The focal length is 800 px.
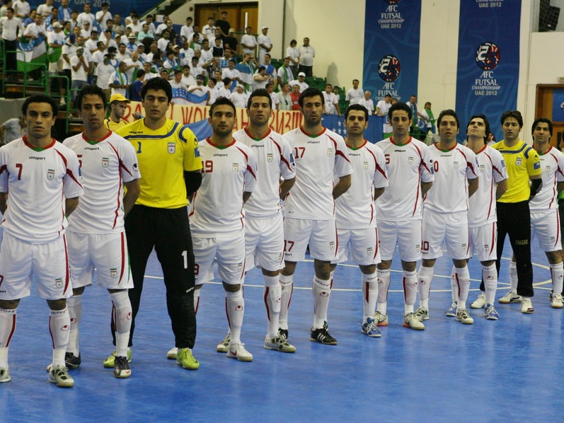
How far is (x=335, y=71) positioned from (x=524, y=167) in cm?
2828

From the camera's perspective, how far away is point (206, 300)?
10.9 metres

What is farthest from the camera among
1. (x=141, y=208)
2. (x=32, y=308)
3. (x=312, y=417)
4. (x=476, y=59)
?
(x=476, y=59)

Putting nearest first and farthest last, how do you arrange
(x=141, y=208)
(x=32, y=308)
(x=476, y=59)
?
(x=141, y=208), (x=32, y=308), (x=476, y=59)

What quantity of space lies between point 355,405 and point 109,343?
117 inches

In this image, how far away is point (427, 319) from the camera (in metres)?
10.2

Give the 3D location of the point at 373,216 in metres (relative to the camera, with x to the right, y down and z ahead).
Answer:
(1.05, 0.06, 9.17)

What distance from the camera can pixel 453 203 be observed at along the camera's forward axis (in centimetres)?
1005

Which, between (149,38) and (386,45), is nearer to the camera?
(149,38)

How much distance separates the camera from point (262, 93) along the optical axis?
8.01 meters

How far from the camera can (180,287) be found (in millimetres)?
7503

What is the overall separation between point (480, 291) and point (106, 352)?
20.5 feet

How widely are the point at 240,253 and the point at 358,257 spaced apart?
1.89 m

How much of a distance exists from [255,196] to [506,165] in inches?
176

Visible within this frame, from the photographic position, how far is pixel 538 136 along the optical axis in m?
11.3

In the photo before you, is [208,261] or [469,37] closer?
[208,261]

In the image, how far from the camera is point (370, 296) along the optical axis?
9.25m

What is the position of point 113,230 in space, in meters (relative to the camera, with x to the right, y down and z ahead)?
(-1.48, 0.17, 7.03)

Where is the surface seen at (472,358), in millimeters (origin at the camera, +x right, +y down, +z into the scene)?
(1966, 1524, 8282)

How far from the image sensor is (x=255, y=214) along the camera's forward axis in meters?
8.09

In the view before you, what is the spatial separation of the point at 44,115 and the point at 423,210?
17.4 ft

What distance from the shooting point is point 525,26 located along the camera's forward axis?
1338 inches

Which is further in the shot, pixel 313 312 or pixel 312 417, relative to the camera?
pixel 313 312
